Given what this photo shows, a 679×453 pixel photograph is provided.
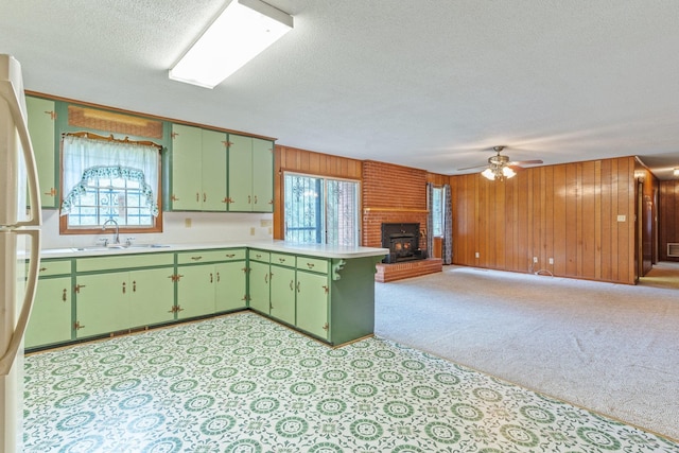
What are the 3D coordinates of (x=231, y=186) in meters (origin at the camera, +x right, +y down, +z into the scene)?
(-1.45, -0.54, 4.46)

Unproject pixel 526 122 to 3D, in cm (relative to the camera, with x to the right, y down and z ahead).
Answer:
(230, -128, 406)

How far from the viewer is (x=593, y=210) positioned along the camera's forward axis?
21.9 ft

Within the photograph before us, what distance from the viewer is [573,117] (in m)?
3.82

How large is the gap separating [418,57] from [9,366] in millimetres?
2761

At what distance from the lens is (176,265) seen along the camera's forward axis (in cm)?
373

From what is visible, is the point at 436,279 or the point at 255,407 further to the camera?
the point at 436,279

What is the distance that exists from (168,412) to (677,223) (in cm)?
1308

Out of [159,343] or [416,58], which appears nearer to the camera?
[416,58]

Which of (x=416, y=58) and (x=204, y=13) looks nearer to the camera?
(x=204, y=13)

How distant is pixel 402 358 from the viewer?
115 inches

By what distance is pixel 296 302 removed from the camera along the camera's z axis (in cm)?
355

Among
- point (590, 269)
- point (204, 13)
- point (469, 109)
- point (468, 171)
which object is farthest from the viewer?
point (468, 171)

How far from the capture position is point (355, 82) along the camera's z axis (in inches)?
116

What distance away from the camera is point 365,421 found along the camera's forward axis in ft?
6.53

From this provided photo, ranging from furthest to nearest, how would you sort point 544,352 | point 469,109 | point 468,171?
1. point 468,171
2. point 469,109
3. point 544,352

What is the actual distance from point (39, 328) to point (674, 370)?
540cm

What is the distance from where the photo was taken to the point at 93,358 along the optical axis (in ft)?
9.49

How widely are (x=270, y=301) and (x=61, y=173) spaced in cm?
253

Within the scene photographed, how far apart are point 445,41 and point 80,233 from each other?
13.2ft

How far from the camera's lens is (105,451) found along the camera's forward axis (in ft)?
5.64

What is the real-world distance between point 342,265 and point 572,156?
5614mm

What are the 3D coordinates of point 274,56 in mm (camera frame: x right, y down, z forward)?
(-491, -1277, 2492)
